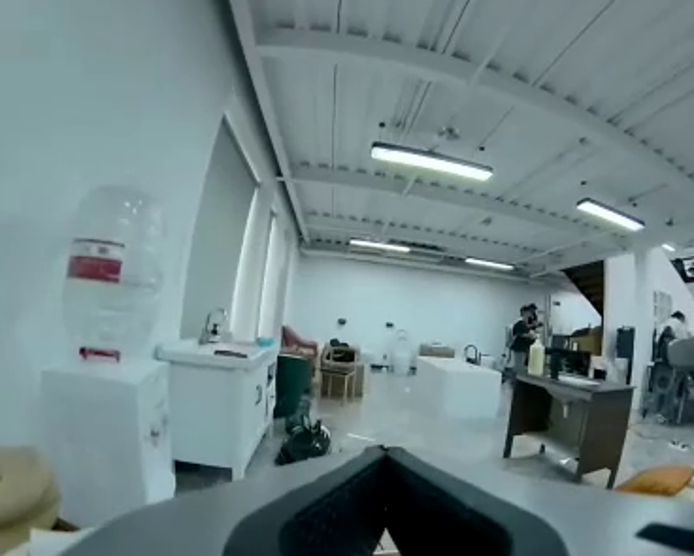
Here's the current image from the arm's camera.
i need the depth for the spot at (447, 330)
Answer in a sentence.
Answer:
The depth of the spot at (447, 330) is 4.672m.
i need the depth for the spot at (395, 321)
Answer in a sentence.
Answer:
The depth of the spot at (395, 321) is 4.743m.
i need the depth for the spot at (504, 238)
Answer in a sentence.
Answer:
The depth of the spot at (504, 238) is 4.619m.
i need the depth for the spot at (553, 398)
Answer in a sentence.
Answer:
The depth of the spot at (553, 398) is 1.852m.
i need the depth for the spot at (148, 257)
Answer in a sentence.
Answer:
The depth of the spot at (148, 257) is 0.731m.
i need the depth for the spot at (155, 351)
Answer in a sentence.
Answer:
The depth of the spot at (155, 351) is 1.332m.
